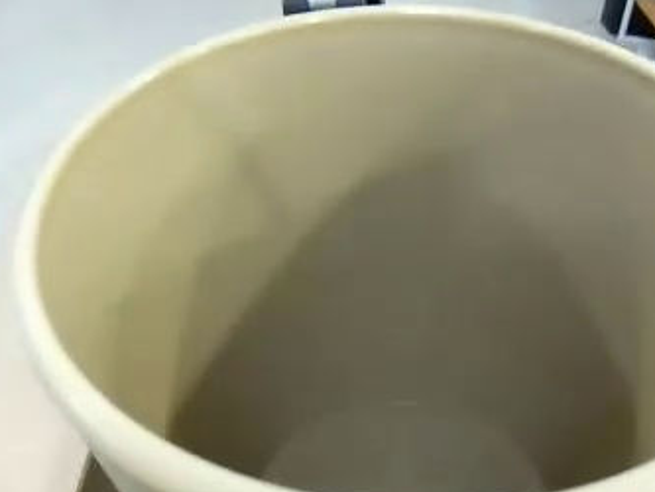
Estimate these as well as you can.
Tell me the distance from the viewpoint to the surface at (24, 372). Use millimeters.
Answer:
469mm
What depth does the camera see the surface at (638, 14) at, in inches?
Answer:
112.9in
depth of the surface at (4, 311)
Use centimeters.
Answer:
51.1cm
